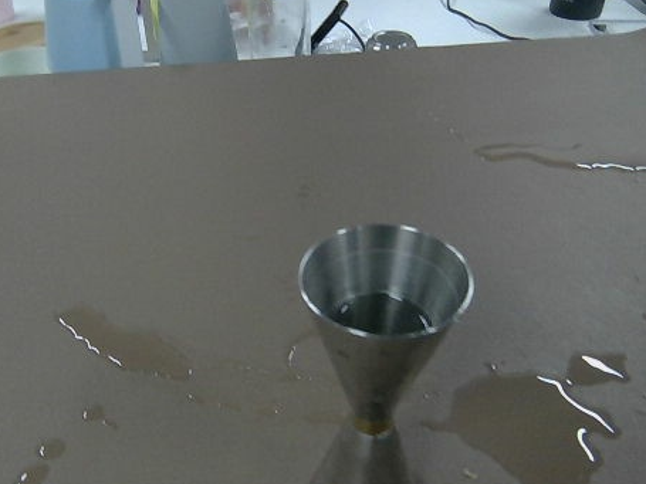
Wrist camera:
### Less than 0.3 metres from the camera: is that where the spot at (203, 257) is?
nope

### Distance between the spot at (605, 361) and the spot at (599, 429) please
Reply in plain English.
The straight-line distance between the spot at (605, 361) and the spot at (599, 429) is 41 millimetres.

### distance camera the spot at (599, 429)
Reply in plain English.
From the viewpoint of this photo, the spot at (599, 429) is 282 millimetres away.

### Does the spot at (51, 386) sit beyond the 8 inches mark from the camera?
yep

